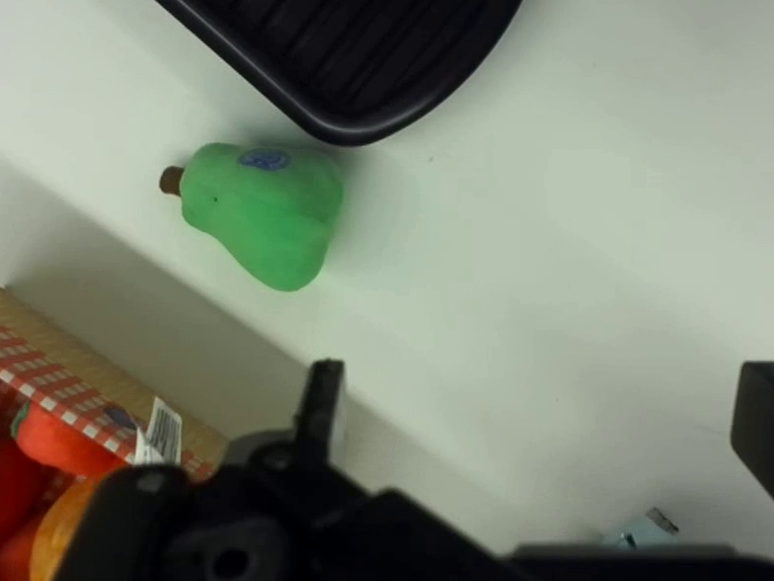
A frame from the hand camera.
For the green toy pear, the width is 79 mm.
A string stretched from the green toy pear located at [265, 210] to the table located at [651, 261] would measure 199 mm.
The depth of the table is 376 mm.
